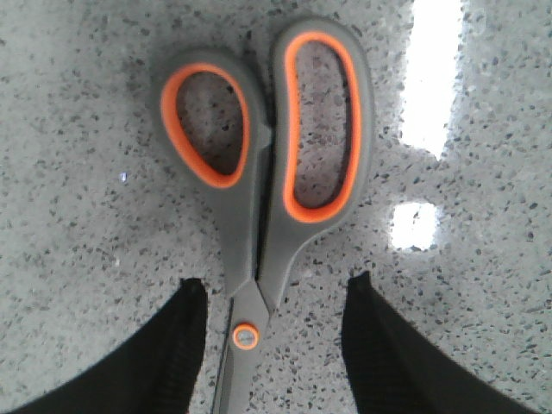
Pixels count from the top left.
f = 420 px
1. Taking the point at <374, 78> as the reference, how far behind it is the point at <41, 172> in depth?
It's 0.9 inches deeper.
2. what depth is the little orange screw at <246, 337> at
The little orange screw at <246, 337> sits about 6.7 inches away.
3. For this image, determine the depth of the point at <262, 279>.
Its depth is about 6.4 inches.
